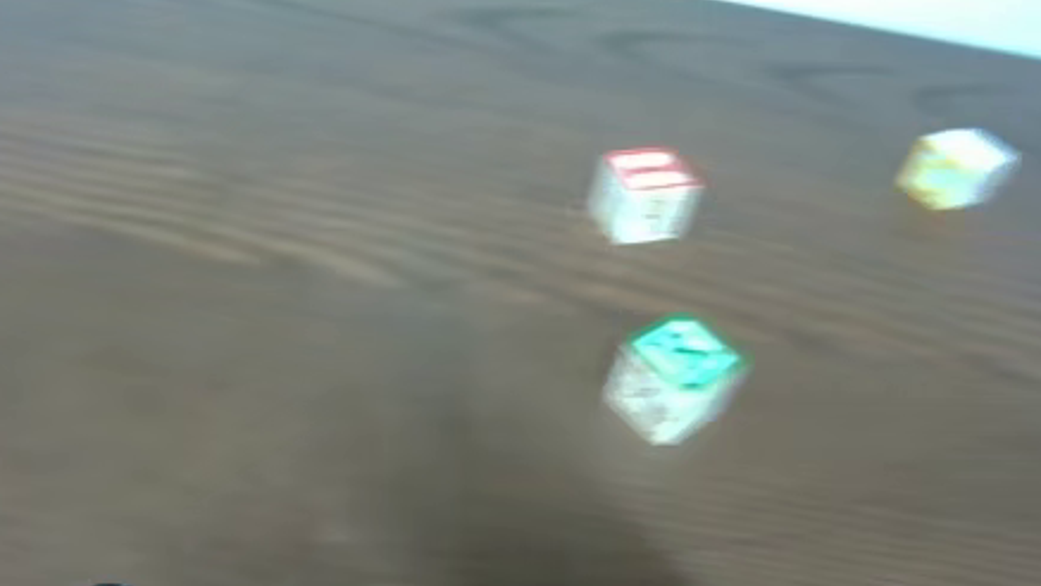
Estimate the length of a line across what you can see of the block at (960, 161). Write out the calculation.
Actual size ~ 4.6 cm
Edge pixels: (938, 208), (977, 129)
Size in the image = sqrt((977 - 938)**2 + (208 - 129)**2) = 88 px
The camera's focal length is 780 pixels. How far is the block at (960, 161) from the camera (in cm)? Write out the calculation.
Depth = focal length * actual size / size in the image = 780 * 4.6 / 88 = 40.8 cm
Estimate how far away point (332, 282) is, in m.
0.314
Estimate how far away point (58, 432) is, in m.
0.253
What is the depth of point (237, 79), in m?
0.403
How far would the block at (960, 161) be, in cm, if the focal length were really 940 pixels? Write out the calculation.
Depth = focal length * actual size / size in the image = 940 * 4.6 / 88 = 49.1 cm
